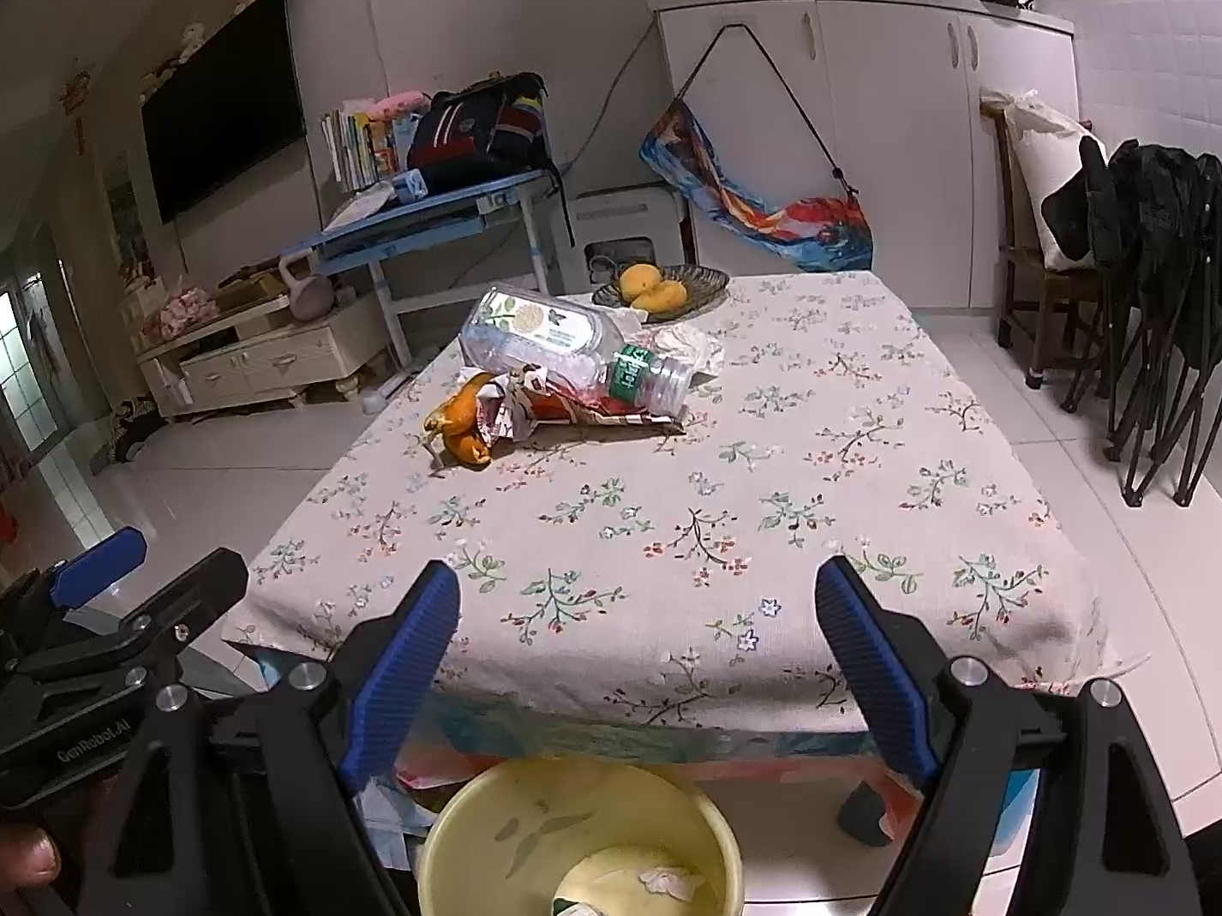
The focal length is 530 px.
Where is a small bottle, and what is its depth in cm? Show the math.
Location: (516, 328)
Edges: (471, 316), (688, 387)
Size in the image = sqrt((688 - 471)^2 + (387 - 316)^2) = 228 px
Physical size: about 15.6 cm
Distance = focal length * physical size / size in the image = 530 * 15.6 / 228 = 36.3 cm
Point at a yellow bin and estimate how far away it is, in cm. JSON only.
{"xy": [620, 843], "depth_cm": 42.2}
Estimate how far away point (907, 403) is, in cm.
32.5
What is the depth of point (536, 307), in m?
0.350
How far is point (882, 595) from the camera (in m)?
0.200
